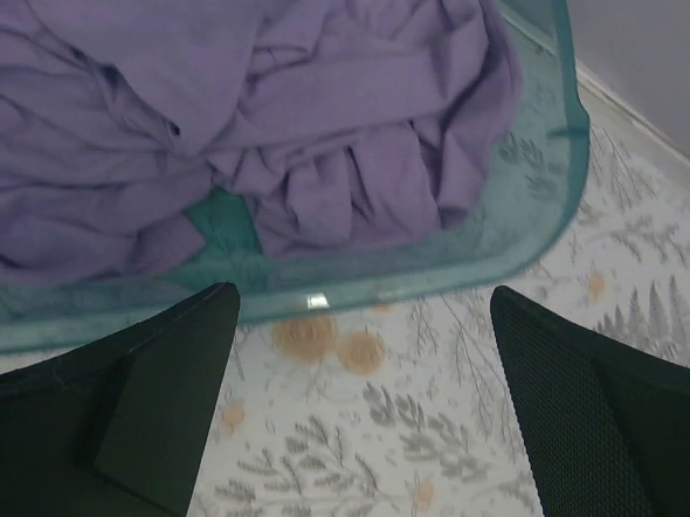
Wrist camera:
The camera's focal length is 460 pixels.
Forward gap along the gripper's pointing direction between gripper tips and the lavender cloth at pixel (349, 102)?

Approx. 142 millimeters.

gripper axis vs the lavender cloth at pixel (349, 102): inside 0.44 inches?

nope

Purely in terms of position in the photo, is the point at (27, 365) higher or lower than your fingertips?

Lower.

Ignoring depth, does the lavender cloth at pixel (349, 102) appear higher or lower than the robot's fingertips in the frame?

Higher.

